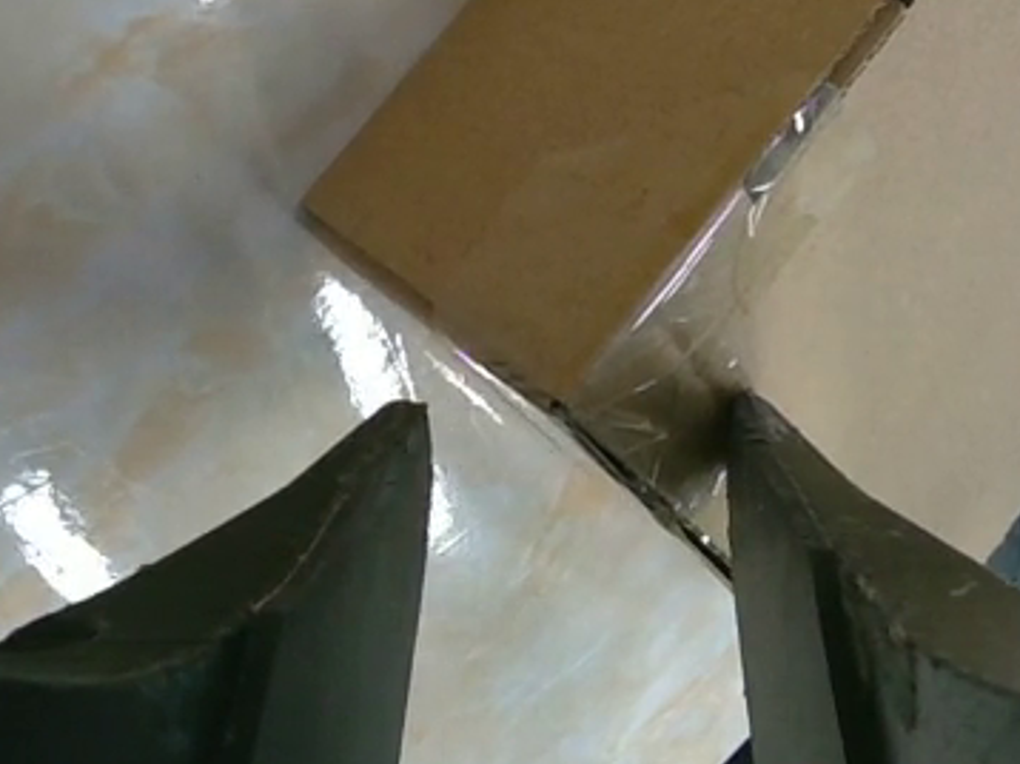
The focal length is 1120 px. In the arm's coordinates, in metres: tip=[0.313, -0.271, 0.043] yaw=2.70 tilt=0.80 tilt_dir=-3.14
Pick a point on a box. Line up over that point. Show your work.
Box: at (742, 132)
Where the gripper would land: (571, 427)
Offset right in the image ≈ 0.010 m
Offset up in the image ≈ 0.045 m
Image right, in the arm's axes = (cos(yaw), sin(yaw)) = (cos(2.70), sin(2.70)) = (-0.904, 0.427)
Image up, in the arm's axes = (-sin(yaw), cos(yaw)) = (-0.427, -0.904)
Move = offset right * image right + offset up * image up = 0.010 * (-0.904, 0.427) + 0.045 * (-0.427, -0.904) = (-0.028, -0.036) m
New position = tip + move = (0.313, -0.271) + (-0.028, -0.036) = (0.285, -0.307) m
Distance to move = sqrt((-0.028)^2 + (-0.036)^2) = 0.046 m
Lined up before moving (within 0.02 m)? 0.046 >= 0.02, so no
